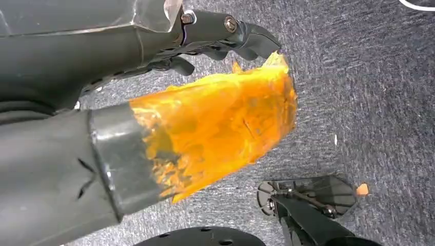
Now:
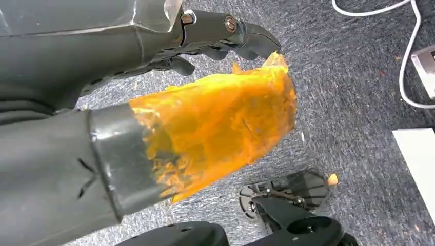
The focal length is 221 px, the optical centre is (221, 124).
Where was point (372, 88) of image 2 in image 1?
[428, 96]
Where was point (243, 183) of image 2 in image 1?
[263, 178]
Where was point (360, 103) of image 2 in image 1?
[410, 112]
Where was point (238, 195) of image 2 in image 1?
[256, 189]
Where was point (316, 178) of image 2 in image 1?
[343, 185]
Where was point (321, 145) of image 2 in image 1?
[355, 152]
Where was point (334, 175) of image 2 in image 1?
[364, 185]
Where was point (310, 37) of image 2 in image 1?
[362, 31]
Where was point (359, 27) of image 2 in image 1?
[425, 25]
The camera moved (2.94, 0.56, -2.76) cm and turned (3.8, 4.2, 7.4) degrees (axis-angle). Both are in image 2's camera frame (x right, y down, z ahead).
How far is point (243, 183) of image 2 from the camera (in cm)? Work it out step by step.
Match in image 1: (263, 178)
Lens distortion: small
Corrected for the turn = (263, 178) rotated by (-3.8, -4.2, -7.4) degrees = (255, 188)
Parallax in x = 255 − 243 = 12 px
Pixels from centre = 255 − 221 = 34 px
Depth = (focal length × move right − pixels from centre × move ahead) / parallax = (221 × 2.94 − 34 × (-2.76)) / 12 = (649.74 − (-93.84)) / 12 = 743.58 / 12 = 62.0 cm
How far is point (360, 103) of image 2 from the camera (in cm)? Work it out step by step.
Match in image 1: (410, 112)
Lens distortion: small
Corrected for the turn = (410, 112) rotated by (-3.8, -4.2, -7.4) degrees = (381, 105)
Parallax in x = 381 − 360 = 21 px
Pixels from centre = 381 − 221 = 160 px
Depth = (focal length × move right − pixels from centre × move ahead) / parallax = (221 × 2.94 − 160 × (-2.76)) / 21 = (649.74 − (-441.6)) / 21 = 1091.34 / 21 = 52.0 cm
